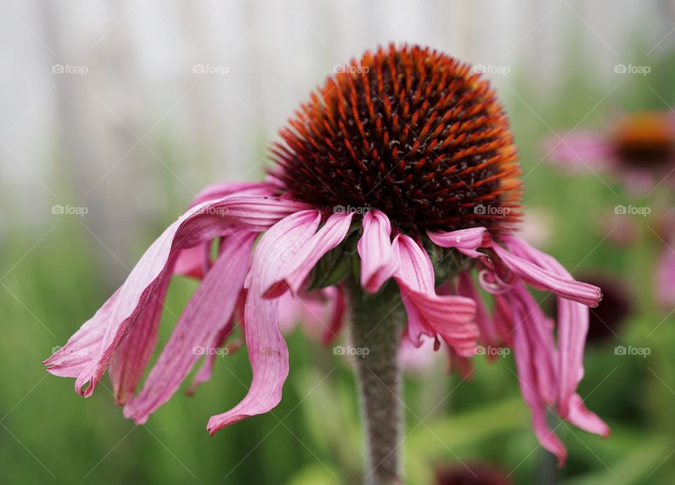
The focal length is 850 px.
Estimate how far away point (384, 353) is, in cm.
12.6
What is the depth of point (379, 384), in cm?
12.7
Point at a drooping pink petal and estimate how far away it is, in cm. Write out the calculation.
Location: (152, 277)
Opposite edges: (53, 372), (253, 195)
Size in pixels = sqrt((253 - 53)^2 + (372 - 195)^2) = 267 px
Real size: about 3.5 cm
Depth = focal length * real size / size in pixels = 850 * 3.5 / 267 = 11.1 cm
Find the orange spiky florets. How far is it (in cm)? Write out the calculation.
Location: (404, 143)
Opposite edges: (284, 129), (518, 165)
Size in pixels = sqrt((518 - 284)^2 + (165 - 129)^2) = 237 px
Real size: about 3.6 cm
Depth = focal length * real size / size in pixels = 850 * 3.6 / 237 = 12.9 cm
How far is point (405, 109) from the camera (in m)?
0.127
